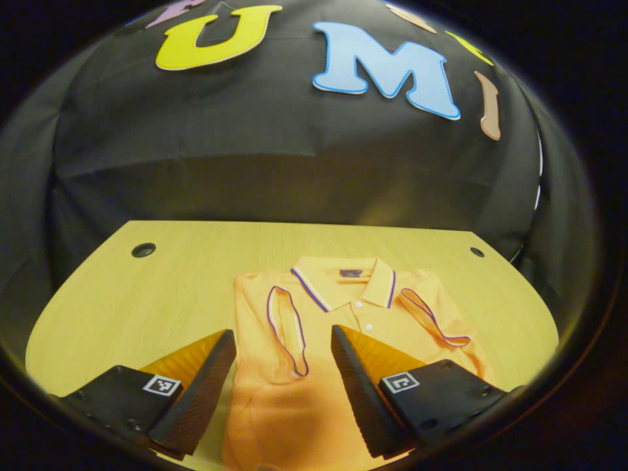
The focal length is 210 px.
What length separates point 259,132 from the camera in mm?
389

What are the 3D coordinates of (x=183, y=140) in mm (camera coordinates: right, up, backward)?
(-287, 255, -364)

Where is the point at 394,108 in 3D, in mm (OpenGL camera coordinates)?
(209, 344, -389)

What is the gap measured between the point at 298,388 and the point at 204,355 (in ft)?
0.454

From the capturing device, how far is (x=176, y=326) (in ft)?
0.673

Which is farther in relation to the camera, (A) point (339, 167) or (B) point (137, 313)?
(A) point (339, 167)

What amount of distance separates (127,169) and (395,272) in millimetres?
698

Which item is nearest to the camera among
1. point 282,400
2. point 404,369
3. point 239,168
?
point 404,369

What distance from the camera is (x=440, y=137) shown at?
43.5 centimetres

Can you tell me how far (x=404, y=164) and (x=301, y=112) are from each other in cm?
28.3

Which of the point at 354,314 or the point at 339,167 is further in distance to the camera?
the point at 339,167

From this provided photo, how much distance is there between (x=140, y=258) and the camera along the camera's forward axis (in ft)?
0.997

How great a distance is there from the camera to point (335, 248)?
0.428m

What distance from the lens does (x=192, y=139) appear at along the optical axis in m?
0.368

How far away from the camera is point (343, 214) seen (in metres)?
0.518

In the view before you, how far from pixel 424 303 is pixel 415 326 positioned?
40mm

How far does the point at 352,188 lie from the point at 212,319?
0.423 meters

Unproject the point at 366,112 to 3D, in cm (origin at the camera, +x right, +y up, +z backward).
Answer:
(13.2, 31.7, -39.1)

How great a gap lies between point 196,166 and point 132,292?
33.8 cm

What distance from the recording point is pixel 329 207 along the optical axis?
502 mm

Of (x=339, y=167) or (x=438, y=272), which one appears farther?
(x=339, y=167)

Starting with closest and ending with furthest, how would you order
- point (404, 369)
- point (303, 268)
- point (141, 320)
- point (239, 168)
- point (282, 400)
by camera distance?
point (404, 369), point (282, 400), point (141, 320), point (303, 268), point (239, 168)

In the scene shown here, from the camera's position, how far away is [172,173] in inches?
15.69
